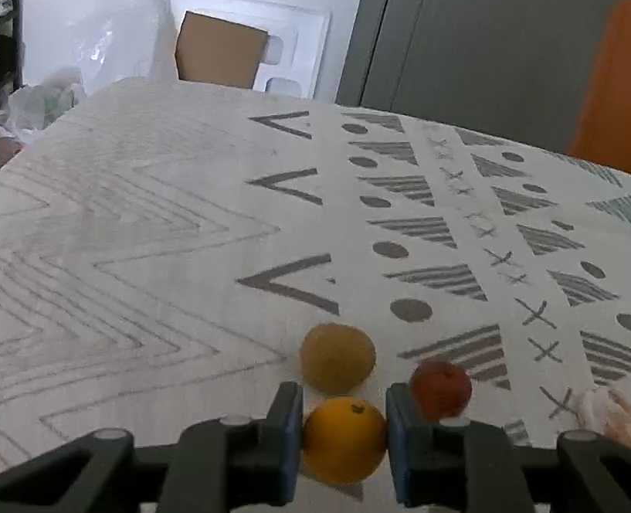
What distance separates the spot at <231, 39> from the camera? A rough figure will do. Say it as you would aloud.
One thousand five hundred fourteen millimetres
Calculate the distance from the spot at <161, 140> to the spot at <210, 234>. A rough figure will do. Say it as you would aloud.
One hundred two millimetres
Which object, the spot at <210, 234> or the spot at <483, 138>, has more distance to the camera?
The spot at <483, 138>
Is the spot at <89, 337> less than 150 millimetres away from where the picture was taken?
Nope
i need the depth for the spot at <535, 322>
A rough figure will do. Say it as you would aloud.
Two hundred fifty-seven millimetres
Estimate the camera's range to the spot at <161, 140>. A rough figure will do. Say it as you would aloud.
Three hundred forty-three millimetres
